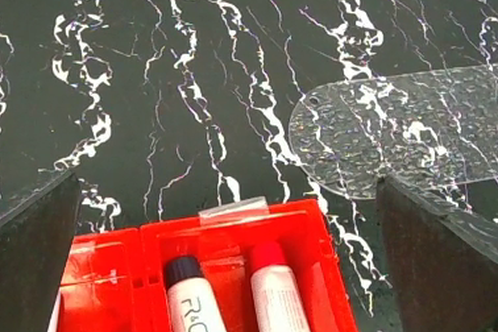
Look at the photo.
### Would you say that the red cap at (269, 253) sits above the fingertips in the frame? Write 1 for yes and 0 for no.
0.

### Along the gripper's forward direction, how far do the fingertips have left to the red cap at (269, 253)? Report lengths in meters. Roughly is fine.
0.08 m forward.

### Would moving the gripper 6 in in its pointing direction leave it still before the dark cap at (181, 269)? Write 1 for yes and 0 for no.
0

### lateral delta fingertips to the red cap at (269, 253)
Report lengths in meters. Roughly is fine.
It comes to 0.03 m right.

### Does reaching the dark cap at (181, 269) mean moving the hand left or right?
Hmm, left.

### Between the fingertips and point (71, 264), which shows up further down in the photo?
Point (71, 264) is further down in the photo.

